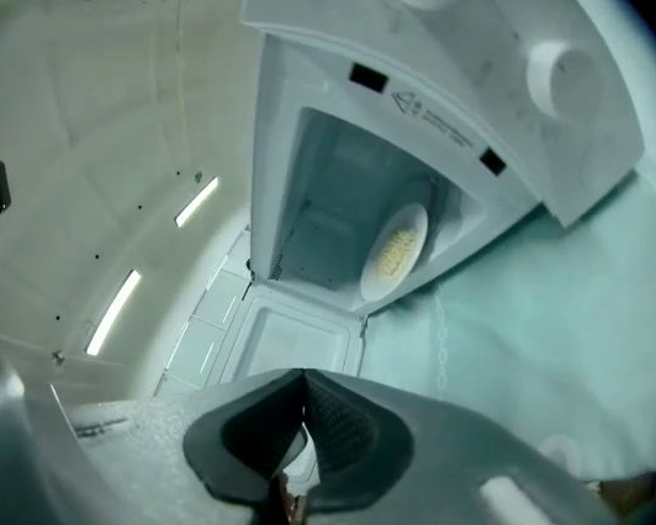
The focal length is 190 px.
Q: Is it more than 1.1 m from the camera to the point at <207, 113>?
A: yes
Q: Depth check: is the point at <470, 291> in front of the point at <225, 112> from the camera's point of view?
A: yes
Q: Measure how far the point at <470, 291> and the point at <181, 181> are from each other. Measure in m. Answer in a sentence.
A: As the crow flies, the point at <470, 291> to the point at <181, 181> is 4.27 m.
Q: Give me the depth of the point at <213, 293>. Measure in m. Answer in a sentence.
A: The point at <213, 293> appears at a camera distance of 3.05 m.
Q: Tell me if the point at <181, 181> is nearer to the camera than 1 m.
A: no
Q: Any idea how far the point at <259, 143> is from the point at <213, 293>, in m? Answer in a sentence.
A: The Euclidean distance from the point at <259, 143> to the point at <213, 293> measures 3.65 m.
